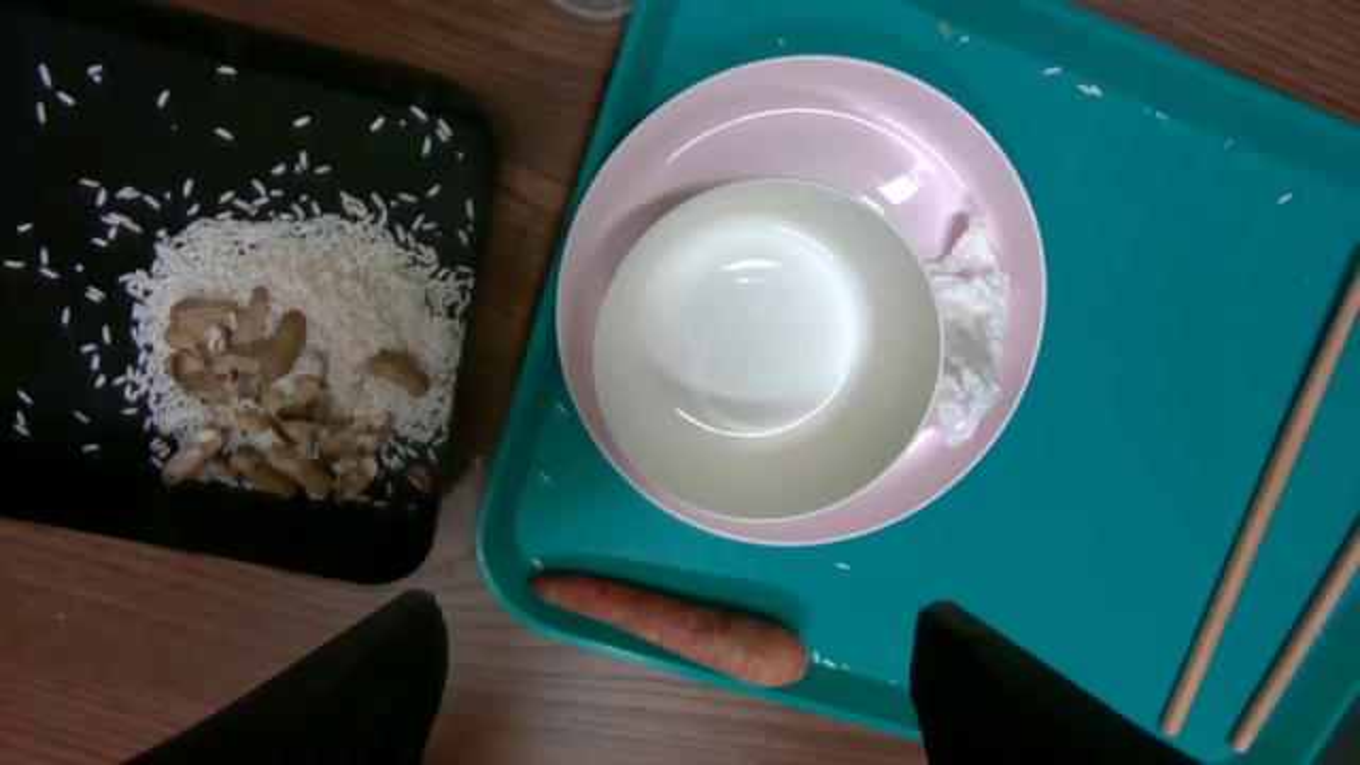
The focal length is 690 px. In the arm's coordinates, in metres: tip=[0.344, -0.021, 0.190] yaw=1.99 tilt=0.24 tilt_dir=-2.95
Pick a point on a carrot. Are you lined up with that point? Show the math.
Carrot: at (729, 640)
Going straight down, the gripper lands at: (654, 364)
Gap right in the image ≈ 0.033 m
Gap up in the image ≈ -0.119 m
Image right, in the arm's axes = (cos(yaw), sin(yaw)) = (cos(1.99), sin(1.99)) = (-0.407, 0.913)
Image up, in the arm's axes = (-sin(yaw), cos(yaw)) = (-0.913, -0.407)
Move = gap right * image right + gap up * image up = 0.033 * (-0.407, 0.913) + (-0.119) * (-0.913, -0.407) = (0.095, 0.079) m
New position = tip + move = (0.344, -0.021) + (0.095, 0.079) = (0.439, 0.058) m
Length of the move = sqrt(0.095^2 + 0.079^2) = 0.124 m
Lined up (within 0.02 m)? 0.124 >= 0.02, so no
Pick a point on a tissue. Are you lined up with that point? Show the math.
Tissue: at (970, 279)
Going straight down, the gripper lands at: (654, 364)
Gap right in the image ≈ 0.122 m
Gap up in the image ≈ 0.035 m
Image right, in the arm's axes = (cos(yaw), sin(yaw)) = (cos(1.99), sin(1.99)) = (-0.407, 0.913)
Image up, in the arm's axes = (-sin(yaw), cos(yaw)) = (-0.913, -0.407)
Move = gap right * image right + gap up * image up = 0.122 * (-0.407, 0.913) + 0.035 * (-0.913, -0.407) = (-0.082, 0.097) m
New position = tip + move = (0.344, -0.021) + (-0.082, 0.097) = (0.262, 0.076) m
Length of the move = sqrt((-0.082)^2 + 0.097^2) = 0.127 m
Lined up (within 0.02 m)? 0.127 >= 0.02, so no
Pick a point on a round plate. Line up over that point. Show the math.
Round plate: at (829, 120)
Going straight down, the gripper lands at: (654, 364)
Gap right in the image ≈ 0.064 m
Gap up in the image ≈ 0.093 m
Image right, in the arm's axes = (cos(yaw), sin(yaw)) = (cos(1.99), sin(1.99)) = (-0.407, 0.913)
Image up, in the arm's axes = (-sin(yaw), cos(yaw)) = (-0.913, -0.407)
Move = gap right * image right + gap up * image up = 0.064 * (-0.407, 0.913) + 0.093 * (-0.913, -0.407) = (-0.111, 0.021) m
New position = tip + move = (0.344, -0.021) + (-0.111, 0.021) = (0.233, 0.000) m
Length of the move = sqrt((-0.111)^2 + 0.021^2) = 0.113 m
Lined up before the move (within 0.02 m)? 0.113 >= 0.02, so no
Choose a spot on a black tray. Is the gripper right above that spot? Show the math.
Black tray: at (120, 141)
Going straight down, the gripper lands at: (654, 364)
Gap right in the image ≈ -0.201 m
Gap up in the image ≈ 0.082 m
Image right, in the arm's axes = (cos(yaw), sin(yaw)) = (cos(1.99), sin(1.99)) = (-0.407, 0.913)
Image up, in the arm's axes = (-sin(yaw), cos(yaw)) = (-0.913, -0.407)
Move = gap right * image right + gap up * image up = -0.201 * (-0.407, 0.913) + 0.082 * (-0.913, -0.407) = (0.007, -0.217) m
New position = tip + move = (0.344, -0.021) + (0.007, -0.217) = (0.351, -0.238) m
Length of the move = sqrt(0.007^2 + (-0.217)^2) = 0.217 m
Lined up (within 0.02 m)? 0.217 >= 0.02, so no
